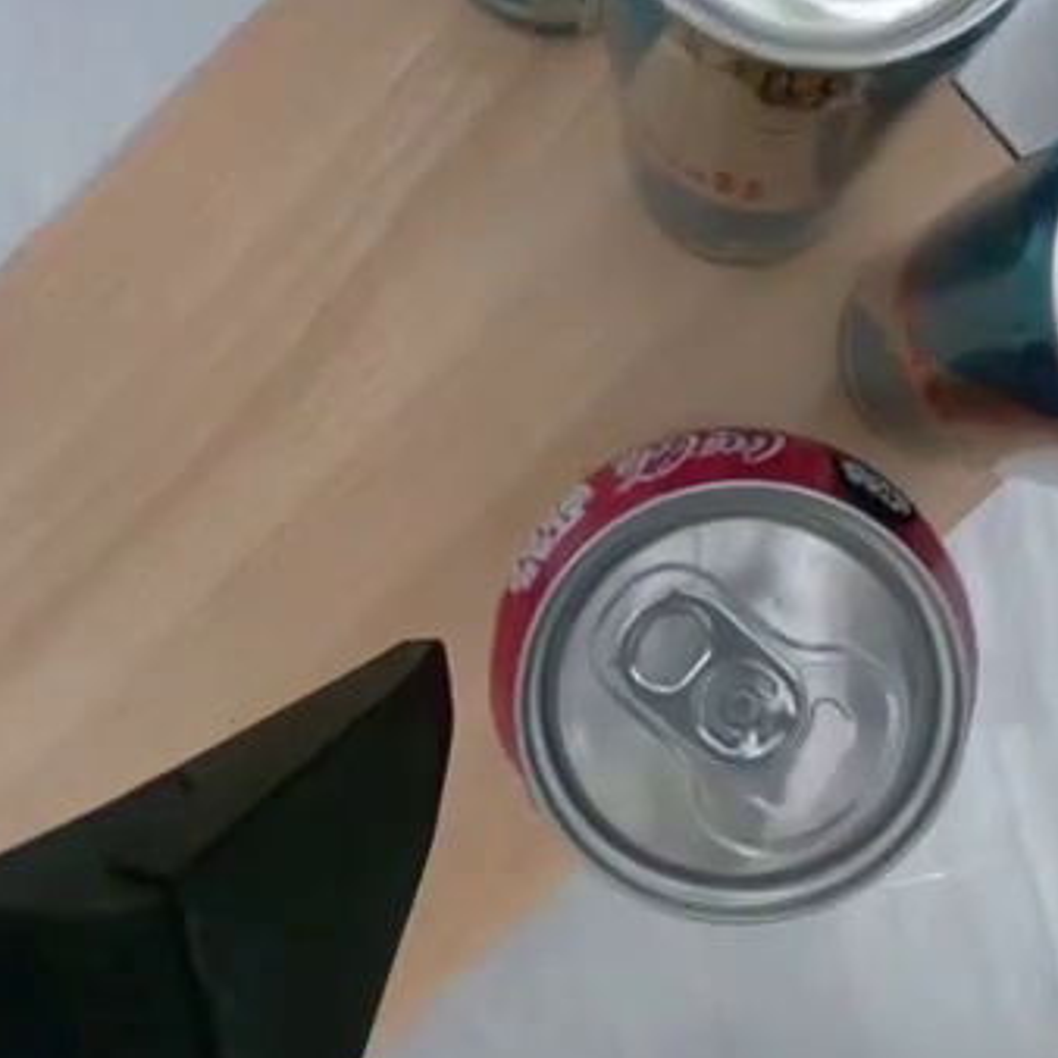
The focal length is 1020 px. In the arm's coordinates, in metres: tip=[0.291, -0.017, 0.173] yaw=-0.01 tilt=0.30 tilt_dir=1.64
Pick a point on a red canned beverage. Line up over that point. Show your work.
Red canned beverage: at (737, 649)
Going straight down, the gripper lands at: (775, 683)
Gap right in the image ≈ -0.005 m
Gap up in the image ≈ 0.004 m
Image right, in the arm's axes = (cos(yaw), sin(yaw)) = (cos(-0.01), sin(-0.01)) = (1.000, -0.010)
Image up, in the arm's axes = (-sin(yaw), cos(yaw)) = (0.010, 1.000)
Move = gap right · image right + gap up · image up = -0.005 · (1.000, -0.010) + 0.004 · (0.010, 1.000) = (-0.005, 0.004) m
Target = tip + move = (0.291, -0.017) + (-0.005, 0.004) = (0.286, -0.013) m
Length of the move = √((-0.005)² + 0.004²) = 0.006 m
Lined up to begin with (within 0.02 m)? 0.006 < 0.02, so yes
